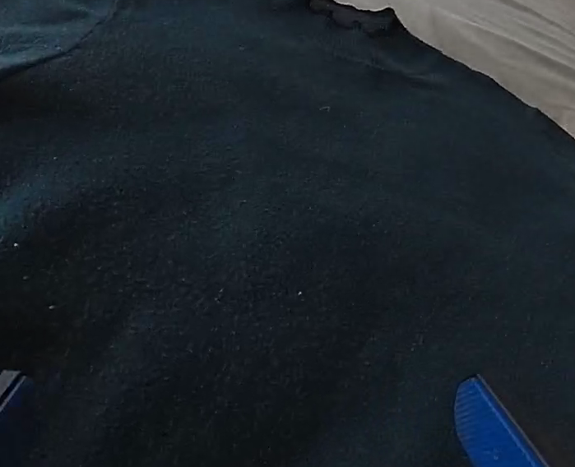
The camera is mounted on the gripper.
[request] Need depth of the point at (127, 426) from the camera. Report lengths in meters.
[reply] 0.166 metres.
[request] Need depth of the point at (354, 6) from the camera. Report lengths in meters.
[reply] 0.479 metres.
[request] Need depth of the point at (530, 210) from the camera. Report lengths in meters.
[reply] 0.352 metres.
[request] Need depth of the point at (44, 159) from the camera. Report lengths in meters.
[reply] 0.213 metres.
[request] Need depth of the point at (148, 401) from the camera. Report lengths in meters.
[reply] 0.174 metres.
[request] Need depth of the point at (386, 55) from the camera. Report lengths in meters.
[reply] 0.411 metres.
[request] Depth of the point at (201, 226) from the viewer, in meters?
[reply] 0.231 metres.
